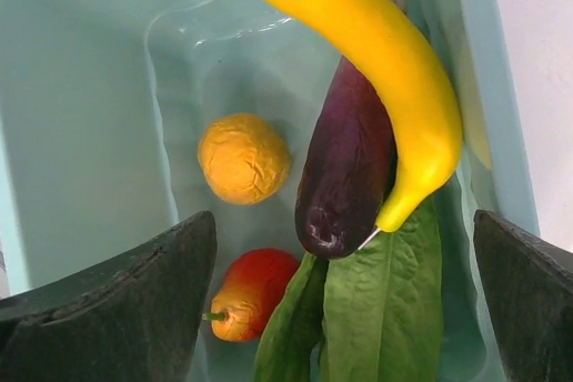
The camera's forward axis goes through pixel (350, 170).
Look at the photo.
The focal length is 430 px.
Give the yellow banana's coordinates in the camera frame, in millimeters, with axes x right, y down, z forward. (10, -57, 201)
